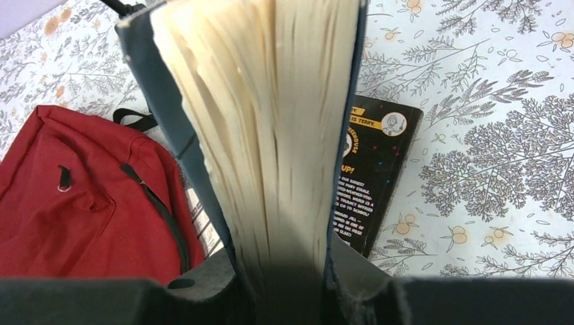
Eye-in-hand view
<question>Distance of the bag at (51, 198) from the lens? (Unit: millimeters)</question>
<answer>388 mm.</answer>
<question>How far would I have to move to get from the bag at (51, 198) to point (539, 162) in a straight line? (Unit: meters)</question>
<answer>Roughly 0.490 m.</answer>
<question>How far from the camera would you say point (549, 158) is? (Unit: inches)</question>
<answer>Estimated at 11.1 in.</answer>
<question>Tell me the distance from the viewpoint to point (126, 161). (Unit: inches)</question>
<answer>Point (126, 161) sits about 16.4 in away.</answer>
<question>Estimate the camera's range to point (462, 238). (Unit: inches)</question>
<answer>Roughly 11.6 in.</answer>
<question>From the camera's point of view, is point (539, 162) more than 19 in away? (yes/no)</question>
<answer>no</answer>
